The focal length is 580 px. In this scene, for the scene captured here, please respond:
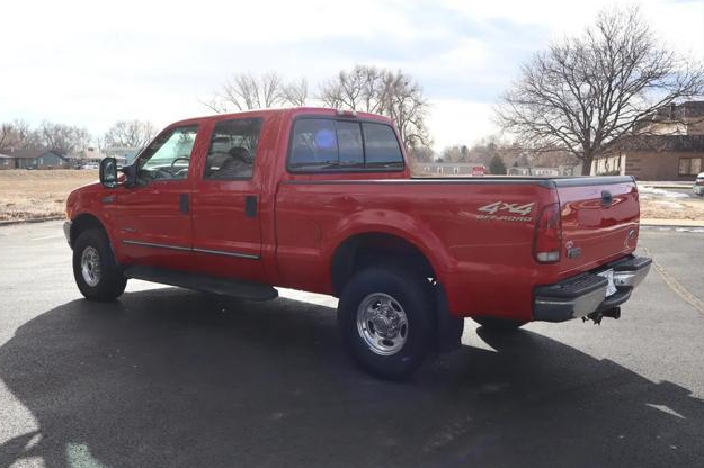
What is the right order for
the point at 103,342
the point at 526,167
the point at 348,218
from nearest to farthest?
the point at 348,218
the point at 103,342
the point at 526,167

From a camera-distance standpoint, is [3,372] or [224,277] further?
[224,277]

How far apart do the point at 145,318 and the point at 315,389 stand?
2631mm

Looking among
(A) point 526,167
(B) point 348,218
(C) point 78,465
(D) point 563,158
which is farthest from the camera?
(A) point 526,167

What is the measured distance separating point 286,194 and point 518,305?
2029 mm

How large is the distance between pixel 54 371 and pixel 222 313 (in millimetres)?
1987

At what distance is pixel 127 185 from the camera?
6.03 meters

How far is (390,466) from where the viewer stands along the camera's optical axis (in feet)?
9.98

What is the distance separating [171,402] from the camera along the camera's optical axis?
3.85 metres

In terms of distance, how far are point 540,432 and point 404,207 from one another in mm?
1634

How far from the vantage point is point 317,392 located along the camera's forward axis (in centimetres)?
405

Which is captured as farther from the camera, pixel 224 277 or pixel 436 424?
pixel 224 277

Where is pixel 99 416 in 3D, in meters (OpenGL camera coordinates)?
(-1.57, -1.14, -3.62)

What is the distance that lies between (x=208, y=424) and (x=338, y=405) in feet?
2.73

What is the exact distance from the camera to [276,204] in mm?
4733

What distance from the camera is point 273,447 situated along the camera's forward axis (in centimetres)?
324

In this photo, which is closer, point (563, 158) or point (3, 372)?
point (3, 372)

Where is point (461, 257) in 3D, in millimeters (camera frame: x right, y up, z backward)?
(705, -149, -3760)

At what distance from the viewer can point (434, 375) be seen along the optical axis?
4.39m

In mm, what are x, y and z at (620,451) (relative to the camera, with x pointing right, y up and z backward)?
(1471, -1197, -3199)

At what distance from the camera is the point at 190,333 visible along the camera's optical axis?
214 inches

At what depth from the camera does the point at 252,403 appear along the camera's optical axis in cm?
385

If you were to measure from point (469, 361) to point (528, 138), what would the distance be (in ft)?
101
